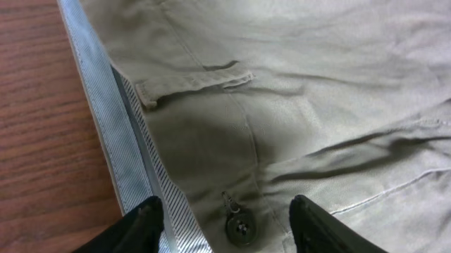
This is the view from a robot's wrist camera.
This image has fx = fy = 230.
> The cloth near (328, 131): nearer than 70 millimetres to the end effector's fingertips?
No
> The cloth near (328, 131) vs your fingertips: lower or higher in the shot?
Higher
